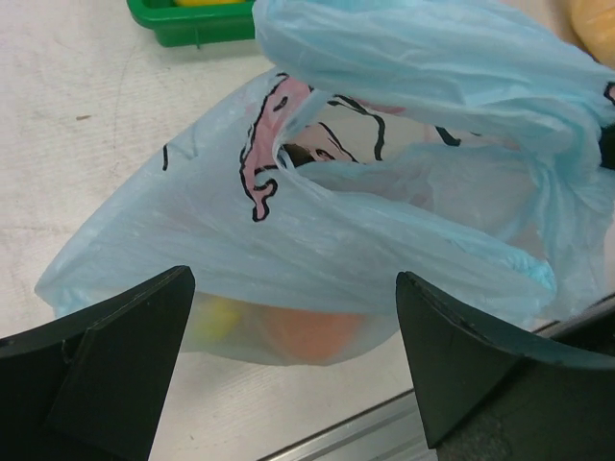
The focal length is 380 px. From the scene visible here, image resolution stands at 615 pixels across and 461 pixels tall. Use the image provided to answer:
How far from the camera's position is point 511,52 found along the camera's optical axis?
0.114 metres

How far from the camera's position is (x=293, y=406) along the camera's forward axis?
13.78 inches

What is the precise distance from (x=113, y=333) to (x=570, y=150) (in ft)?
0.530

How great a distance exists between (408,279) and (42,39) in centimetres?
39.4

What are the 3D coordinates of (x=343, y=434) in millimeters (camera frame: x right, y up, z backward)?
(36, -190, -357)

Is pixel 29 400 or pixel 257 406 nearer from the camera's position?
pixel 29 400

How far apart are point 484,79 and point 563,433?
0.335 ft

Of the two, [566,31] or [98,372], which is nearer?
[98,372]

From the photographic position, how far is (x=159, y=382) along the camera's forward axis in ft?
0.388

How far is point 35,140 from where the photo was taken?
0.329 meters

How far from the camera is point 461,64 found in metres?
0.116

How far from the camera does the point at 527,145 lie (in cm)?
14.0

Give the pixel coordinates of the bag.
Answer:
(383, 220)

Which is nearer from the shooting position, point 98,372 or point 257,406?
point 98,372

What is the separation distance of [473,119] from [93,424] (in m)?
0.139

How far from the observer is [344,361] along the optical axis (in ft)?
1.172

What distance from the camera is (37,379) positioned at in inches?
2.59

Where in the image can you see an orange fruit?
(307, 336)

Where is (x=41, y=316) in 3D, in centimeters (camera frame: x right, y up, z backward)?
(-22.3, -6.9, -31.6)
